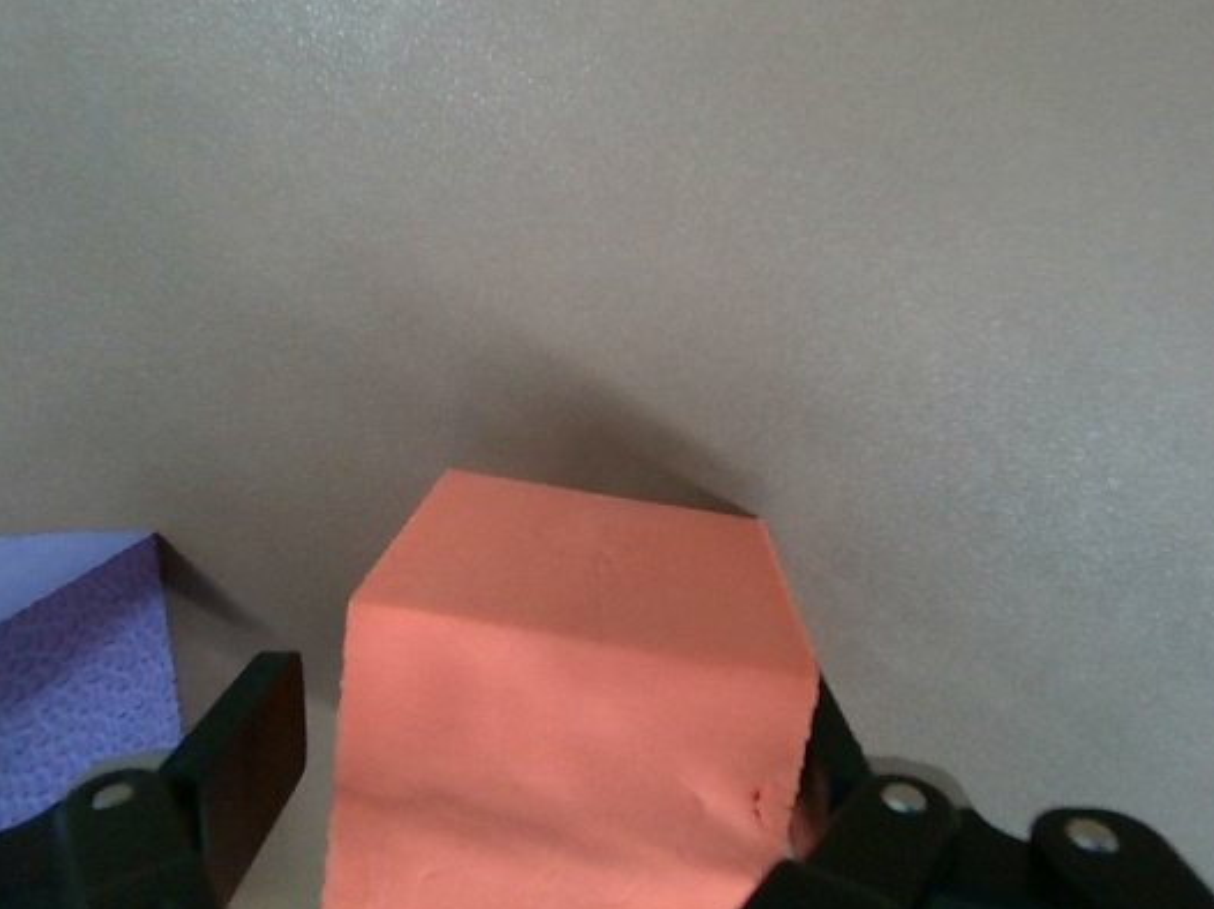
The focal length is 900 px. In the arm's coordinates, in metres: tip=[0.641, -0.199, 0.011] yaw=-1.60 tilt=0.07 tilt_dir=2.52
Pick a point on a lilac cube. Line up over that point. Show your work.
Lilac cube: pixel (8, 656)
Spot straight below the gripper: (535, 714)
Error right in the picture ≈ -0.079 m
Error up in the picture ≈ 0.024 m
Picture right, in the arm's axes = (cos(yaw), sin(yaw)) = (cos(-1.60), sin(-1.60)) = (-0.029, -1.000)
Picture up, in the arm's axes = (-sin(yaw), cos(yaw)) = (1.000, -0.029)
Move = error right * picture right + error up * picture up = -0.079 * (-0.029, -1.000) + 0.024 * (1.000, -0.029) = (0.026, 0.078) m
Target = tip + move = (0.641, -0.199) + (0.026, 0.078) = (0.667, -0.121) m
Length of the move = sqrt(0.026^2 + 0.078^2) = 0.082 m
Lined up to begin with (within 0.02 m)? 0.082 >= 0.02, so no
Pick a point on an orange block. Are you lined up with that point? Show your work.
Orange block: pixel (580, 677)
Spot straight below the gripper: (535, 714)
Error right in the picture ≈ 0.012 m
Error up in the picture ≈ 0.029 m
Picture right, in the arm's axes = (cos(yaw), sin(yaw)) = (cos(-1.60), sin(-1.60)) = (-0.029, -1.000)
Picture up, in the arm's axes = (-sin(yaw), cos(yaw)) = (1.000, -0.029)
Move = error right * picture right + error up * picture up = 0.012 * (-0.029, -1.000) + 0.029 * (1.000, -0.029) = (0.029, -0.013) m
Target = tip + move = (0.641, -0.199) + (0.029, -0.013) = (0.670, -0.212) m
Length of the move = sqrt(0.029^2 + (-0.013)^2) = 0.032 m
Lined up (within 0.02 m)? 0.032 >= 0.02, so no
